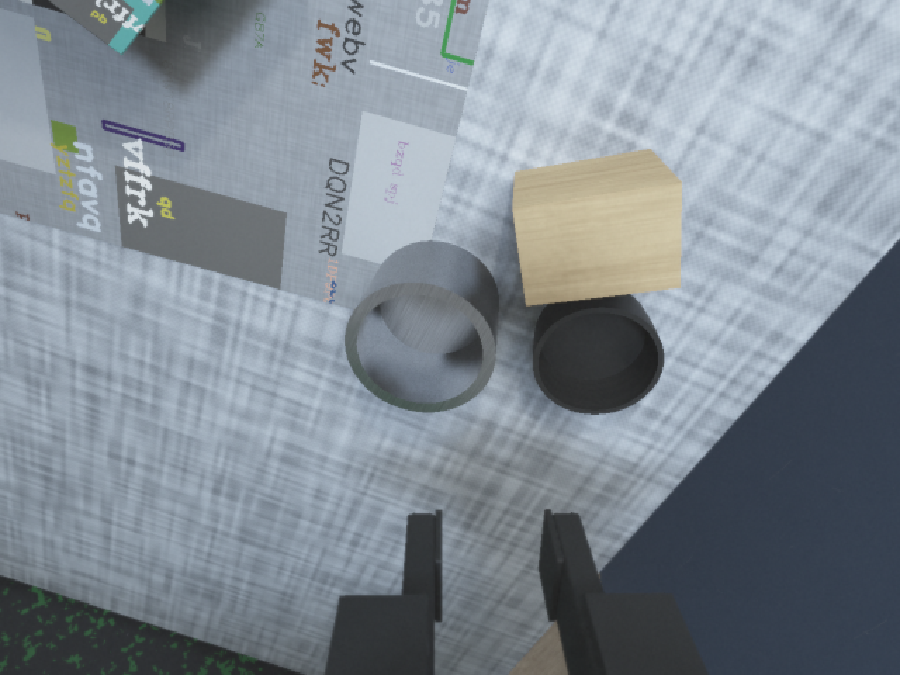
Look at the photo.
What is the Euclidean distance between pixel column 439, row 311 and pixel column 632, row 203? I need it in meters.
0.101 metres
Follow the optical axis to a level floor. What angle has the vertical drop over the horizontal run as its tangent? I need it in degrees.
59 deg
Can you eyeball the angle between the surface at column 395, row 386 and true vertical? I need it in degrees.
1 deg
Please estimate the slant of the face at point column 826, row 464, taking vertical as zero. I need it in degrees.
0 deg
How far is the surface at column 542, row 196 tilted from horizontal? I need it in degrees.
90 deg
